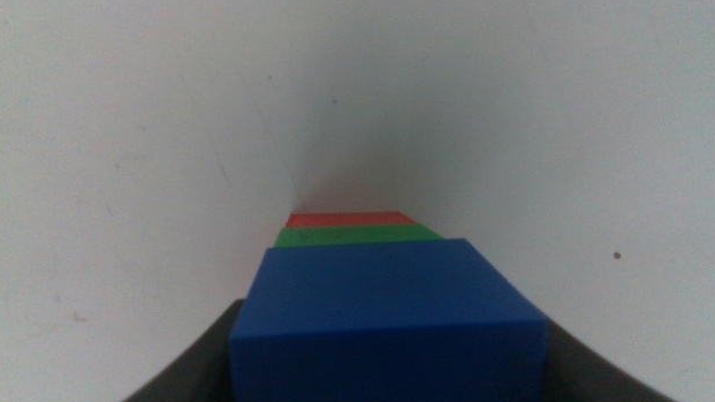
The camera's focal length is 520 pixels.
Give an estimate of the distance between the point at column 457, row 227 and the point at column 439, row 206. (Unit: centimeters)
1.3cm.
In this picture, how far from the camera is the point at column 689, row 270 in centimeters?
24.0cm.
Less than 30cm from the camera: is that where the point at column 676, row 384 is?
Yes.
